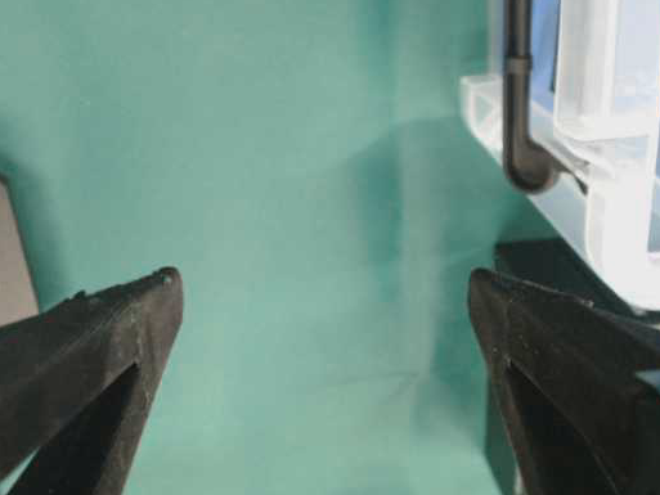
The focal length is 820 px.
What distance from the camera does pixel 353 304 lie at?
17.13 inches

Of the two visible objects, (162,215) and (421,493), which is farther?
(421,493)

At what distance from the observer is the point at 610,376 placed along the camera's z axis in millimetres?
102

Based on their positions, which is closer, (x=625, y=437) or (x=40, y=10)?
(x=625, y=437)

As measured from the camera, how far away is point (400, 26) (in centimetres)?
38.0

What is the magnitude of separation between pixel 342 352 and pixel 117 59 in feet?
0.632

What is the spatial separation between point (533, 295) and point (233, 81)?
264 mm

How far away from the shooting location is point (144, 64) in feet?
1.204

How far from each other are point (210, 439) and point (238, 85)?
0.199 metres

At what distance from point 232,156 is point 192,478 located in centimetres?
19.3

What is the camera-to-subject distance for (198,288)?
416mm

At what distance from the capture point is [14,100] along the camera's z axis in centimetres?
36.3

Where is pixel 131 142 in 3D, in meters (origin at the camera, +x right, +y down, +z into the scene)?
(-0.092, -0.049, 0.380)

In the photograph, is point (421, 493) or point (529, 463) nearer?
point (529, 463)

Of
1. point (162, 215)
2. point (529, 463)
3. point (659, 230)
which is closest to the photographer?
point (529, 463)

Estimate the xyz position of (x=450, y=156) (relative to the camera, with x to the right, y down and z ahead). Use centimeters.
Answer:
(6.0, -4.6, 41.1)

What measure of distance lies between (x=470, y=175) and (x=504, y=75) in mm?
122

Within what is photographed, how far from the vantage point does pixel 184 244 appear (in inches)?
15.95

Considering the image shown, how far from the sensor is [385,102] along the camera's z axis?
39.4 centimetres

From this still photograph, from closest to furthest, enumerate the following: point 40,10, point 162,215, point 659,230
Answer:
1. point 659,230
2. point 40,10
3. point 162,215

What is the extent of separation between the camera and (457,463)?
492 millimetres

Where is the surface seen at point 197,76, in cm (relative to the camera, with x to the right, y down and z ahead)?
(-6.0, -7.8, 37.3)

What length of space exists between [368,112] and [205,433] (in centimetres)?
19.9
